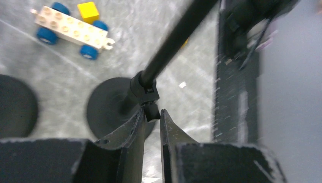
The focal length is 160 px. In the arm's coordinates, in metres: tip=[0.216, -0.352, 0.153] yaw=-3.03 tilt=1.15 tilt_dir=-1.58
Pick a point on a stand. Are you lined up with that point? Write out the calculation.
Stand: at (172, 40)
Going straight down, the gripper lands at: (154, 111)
Gap right in the picture ≈ -0.009 m (measured parallel to the ground, though from here the point appears right of the landing spot)
Gap up in the picture ≈ 0.027 m
Picture right, in the arm's axes = (cos(yaw), sin(yaw)) = (cos(-3.03), sin(-3.03)) = (-0.994, -0.111)
Picture up, in the arm's axes = (-sin(yaw), cos(yaw)) = (0.111, -0.994)
Move = gap right × picture right + gap up × picture up = -0.009 × (-0.994, -0.111) + 0.027 × (0.111, -0.994) = (0.012, -0.026) m
Target = tip + move = (0.216, -0.352) + (0.012, -0.026) = (0.228, -0.378) m
Length of the move = √(0.012² + (-0.026)²) = 0.029 m
Lined up (within 0.02 m)? 0.029 ≥ 0.02, so no
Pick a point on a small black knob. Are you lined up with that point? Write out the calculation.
Small black knob: at (151, 109)
Going straight down, the gripper lands at: (154, 111)
Gap right in the picture ≈ -0.006 m
Gap up in the picture ≈ 0.000 m
Picture right, in the arm's axes = (cos(yaw), sin(yaw)) = (cos(-3.03), sin(-3.03)) = (-0.994, -0.111)
Picture up, in the arm's axes = (-sin(yaw), cos(yaw)) = (0.111, -0.994)
Move = gap right × picture right + gap up × picture up = -0.006 × (-0.994, -0.111) + 0.000 × (0.111, -0.994) = (0.006, 0.001) m
Target = tip + move = (0.216, -0.352) + (0.006, 0.001) = (0.222, -0.351) m
Length of the move = √(0.006² + 0.001²) = 0.006 m
Lined up (within 0.02 m)? 0.006 < 0.02, so yes
